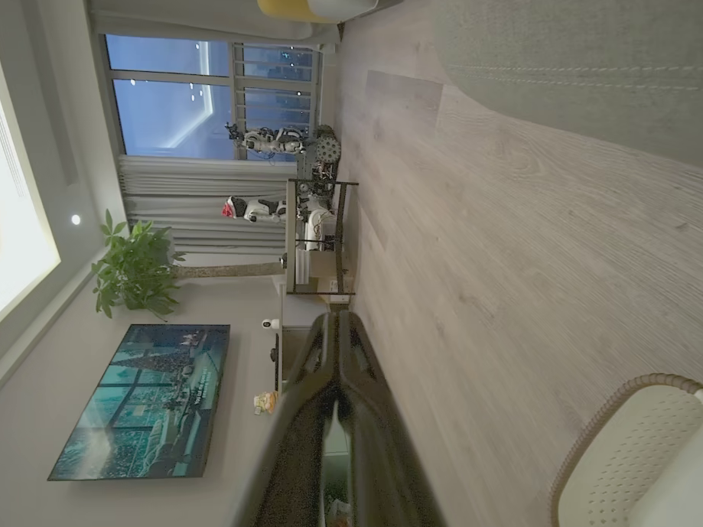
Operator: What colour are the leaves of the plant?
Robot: The leaves of the plant are green.
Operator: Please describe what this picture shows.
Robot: The picture is a sideways view of a living room with a wall-mounted television, a leafy plant, robot-like figures near a curtained window, and a dark gripper in the foreground.
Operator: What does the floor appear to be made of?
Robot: Wood or wood-effect planks.
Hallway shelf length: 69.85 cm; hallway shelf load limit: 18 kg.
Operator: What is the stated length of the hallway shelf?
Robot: The stated length of the hallway shelf is 69.85 cm.
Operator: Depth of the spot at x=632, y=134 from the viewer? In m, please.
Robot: 0.3 m
